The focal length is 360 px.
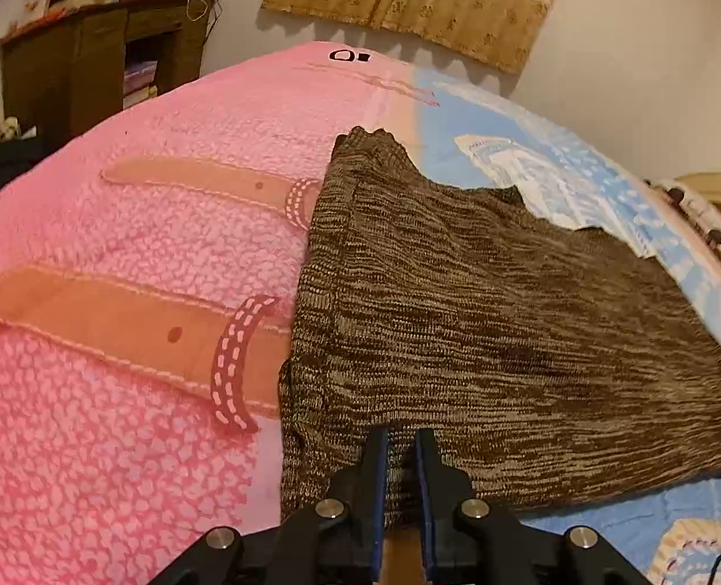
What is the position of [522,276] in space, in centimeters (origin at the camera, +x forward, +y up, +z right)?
(19.3, 1.1, 9.4)

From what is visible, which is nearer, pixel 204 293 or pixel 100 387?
pixel 100 387

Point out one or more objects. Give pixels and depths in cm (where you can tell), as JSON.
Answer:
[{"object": "dark wooden cabinet", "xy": [99, 60]}, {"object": "brown marled knit garment", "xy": [479, 319], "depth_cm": 15.4}]

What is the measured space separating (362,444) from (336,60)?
818 millimetres

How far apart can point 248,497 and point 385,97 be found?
52.9 centimetres

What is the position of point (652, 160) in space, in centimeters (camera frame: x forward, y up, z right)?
(146.9, 88.2, 167.7)

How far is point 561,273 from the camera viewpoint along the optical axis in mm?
208

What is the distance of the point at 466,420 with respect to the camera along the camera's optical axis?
0.122 metres

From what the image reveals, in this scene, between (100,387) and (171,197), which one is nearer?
(100,387)

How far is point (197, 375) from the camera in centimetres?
11.3

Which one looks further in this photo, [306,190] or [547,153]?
[547,153]

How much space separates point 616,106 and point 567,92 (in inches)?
13.47

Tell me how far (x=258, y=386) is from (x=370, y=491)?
5.8 cm

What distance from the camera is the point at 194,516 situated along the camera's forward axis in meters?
0.080

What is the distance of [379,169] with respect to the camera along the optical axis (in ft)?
0.717

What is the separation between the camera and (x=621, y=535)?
0.323 feet

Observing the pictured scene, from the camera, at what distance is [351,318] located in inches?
5.46

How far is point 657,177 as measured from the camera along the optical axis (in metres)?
1.418
